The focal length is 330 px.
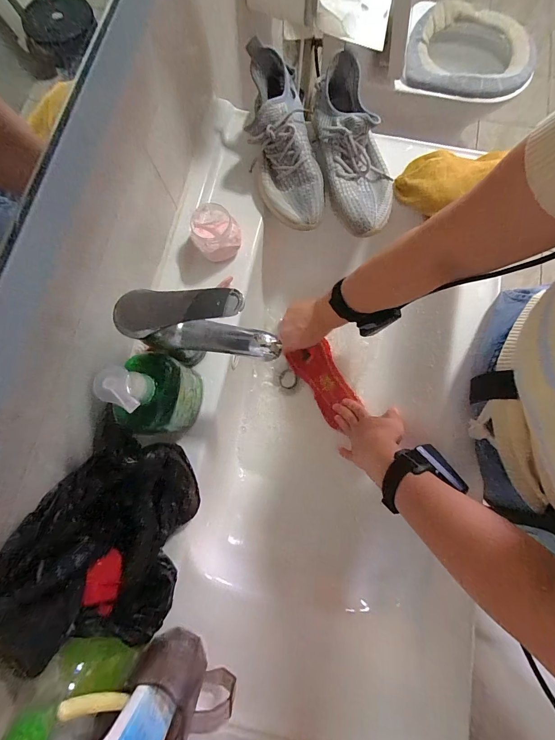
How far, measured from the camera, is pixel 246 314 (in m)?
0.571

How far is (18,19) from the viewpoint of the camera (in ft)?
3.741

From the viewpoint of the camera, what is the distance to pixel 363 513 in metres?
0.485

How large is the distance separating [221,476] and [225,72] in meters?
0.621

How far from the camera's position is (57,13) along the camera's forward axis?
1091mm

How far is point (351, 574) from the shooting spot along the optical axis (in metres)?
0.443

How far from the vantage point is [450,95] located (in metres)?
0.954

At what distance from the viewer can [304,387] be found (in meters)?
0.582

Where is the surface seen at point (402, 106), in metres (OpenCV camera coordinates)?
(0.432, -0.910, 1.049)

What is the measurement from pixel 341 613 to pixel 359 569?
0.054 metres

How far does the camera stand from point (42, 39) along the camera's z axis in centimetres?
116.8

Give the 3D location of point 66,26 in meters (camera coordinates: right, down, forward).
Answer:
(-0.741, -1.214, 1.119)

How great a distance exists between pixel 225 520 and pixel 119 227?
391 mm

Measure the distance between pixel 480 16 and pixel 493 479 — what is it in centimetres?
147.2

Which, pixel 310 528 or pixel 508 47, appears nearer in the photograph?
pixel 310 528

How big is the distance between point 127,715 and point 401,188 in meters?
0.647

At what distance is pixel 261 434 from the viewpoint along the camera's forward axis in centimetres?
54.5

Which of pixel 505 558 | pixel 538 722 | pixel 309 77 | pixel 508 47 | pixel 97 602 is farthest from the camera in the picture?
pixel 309 77

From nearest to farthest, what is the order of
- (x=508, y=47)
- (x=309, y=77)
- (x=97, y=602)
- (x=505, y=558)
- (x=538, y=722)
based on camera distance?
(x=505, y=558) → (x=97, y=602) → (x=538, y=722) → (x=508, y=47) → (x=309, y=77)

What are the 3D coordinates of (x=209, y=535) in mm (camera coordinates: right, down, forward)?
(-85, 209, 442)

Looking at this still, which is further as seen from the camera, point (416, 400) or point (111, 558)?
point (416, 400)

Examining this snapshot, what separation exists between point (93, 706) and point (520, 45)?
173.3 centimetres

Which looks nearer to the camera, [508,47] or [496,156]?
[496,156]
